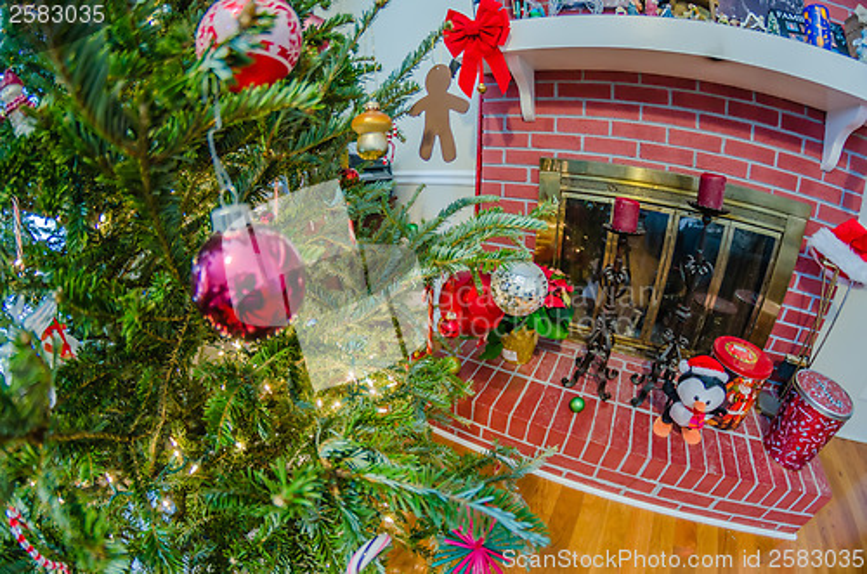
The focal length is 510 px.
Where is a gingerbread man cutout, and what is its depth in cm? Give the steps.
Pixel: (439, 113)
Opposite edges: (439, 65), (443, 158)
Span in the image = √((443 - 439)² + (158 - 65)²) = 93 px
Actual span ≈ 28.3 cm
Distance = focal length × actual span / span in the image = 510 × 28.3 / 93 = 155.2 cm
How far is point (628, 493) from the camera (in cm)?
110.9
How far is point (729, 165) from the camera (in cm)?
113.0
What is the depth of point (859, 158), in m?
1.060
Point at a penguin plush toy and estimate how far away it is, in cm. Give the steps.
Pixel: (692, 397)
Opposite edges: (663, 437), (715, 359)
Span in the image = √((715 - 663)² + (437 - 359)²) = 94 px
Actual span ≈ 19.0 cm
Distance = focal length × actual span / span in the image = 510 × 19.0 / 94 = 103.1 cm
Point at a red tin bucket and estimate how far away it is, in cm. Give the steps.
Pixel: (807, 420)
Opposite edges: (779, 462), (831, 380)
Span in the image = √((831 - 779)² + (462 - 380)²) = 97 px
Actual span ≈ 19.0 cm
Distance = focal length × actual span / span in the image = 510 × 19.0 / 97 = 99.9 cm
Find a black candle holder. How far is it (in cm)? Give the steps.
Pixel: (680, 316)
Opposite edges: (638, 404), (713, 208)
Span in the image = √((713 - 638)² + (404 - 208)²) = 210 px
Actual span ≈ 46.4 cm
Distance = focal length × actual span / span in the image = 510 × 46.4 / 210 = 112.7 cm
